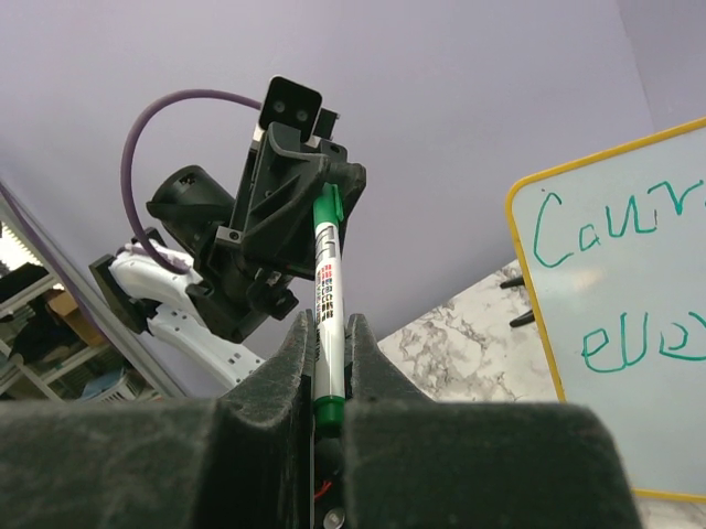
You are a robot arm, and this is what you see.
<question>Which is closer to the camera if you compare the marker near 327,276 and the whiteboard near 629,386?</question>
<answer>marker</answer>
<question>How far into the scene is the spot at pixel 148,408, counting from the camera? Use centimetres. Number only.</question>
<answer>3.4</answer>
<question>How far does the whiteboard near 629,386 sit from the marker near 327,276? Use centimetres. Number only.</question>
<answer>30.5</answer>
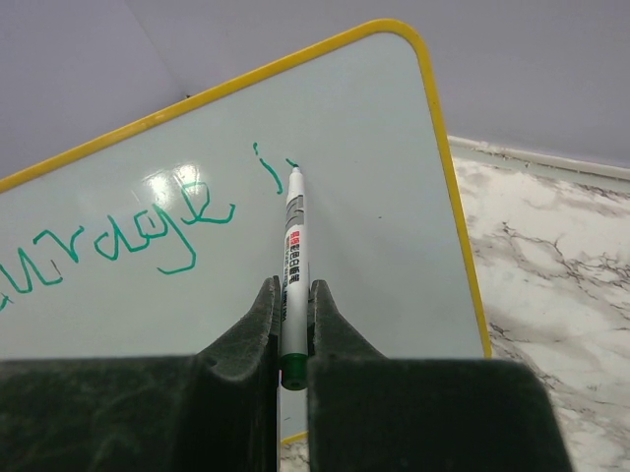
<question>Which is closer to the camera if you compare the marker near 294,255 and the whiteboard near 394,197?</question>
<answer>marker</answer>
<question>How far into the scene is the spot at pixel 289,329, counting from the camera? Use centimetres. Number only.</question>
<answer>11.6</answer>
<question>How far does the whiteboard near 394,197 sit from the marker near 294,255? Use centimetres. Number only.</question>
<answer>10.1</answer>
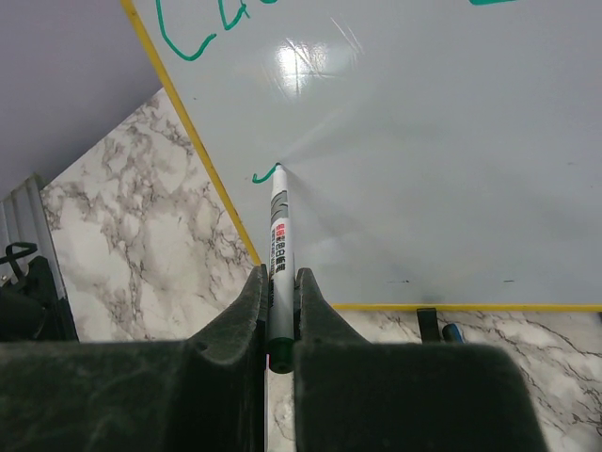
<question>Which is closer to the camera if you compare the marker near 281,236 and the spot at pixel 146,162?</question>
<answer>marker near 281,236</answer>
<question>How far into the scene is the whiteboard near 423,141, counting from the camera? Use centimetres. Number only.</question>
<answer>18.8</answer>
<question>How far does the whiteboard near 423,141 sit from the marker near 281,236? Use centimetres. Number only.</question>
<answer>9.1</answer>
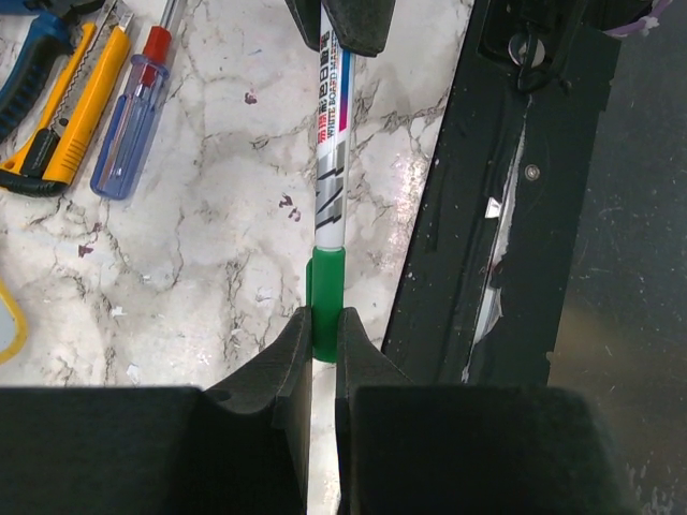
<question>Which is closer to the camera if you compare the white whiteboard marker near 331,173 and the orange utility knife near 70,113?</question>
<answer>white whiteboard marker</answer>
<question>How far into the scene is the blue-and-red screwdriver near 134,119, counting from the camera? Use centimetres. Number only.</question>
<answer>27.2</answer>
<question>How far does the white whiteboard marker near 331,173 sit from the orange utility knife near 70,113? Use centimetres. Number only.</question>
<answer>23.7</answer>
